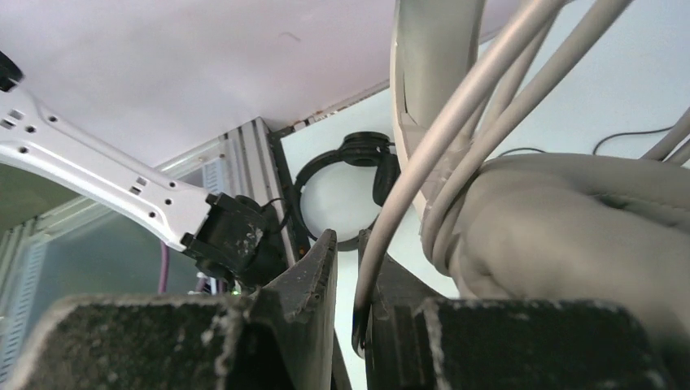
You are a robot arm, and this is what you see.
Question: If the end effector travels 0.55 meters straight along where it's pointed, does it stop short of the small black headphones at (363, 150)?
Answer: no

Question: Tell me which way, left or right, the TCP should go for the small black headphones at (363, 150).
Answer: right

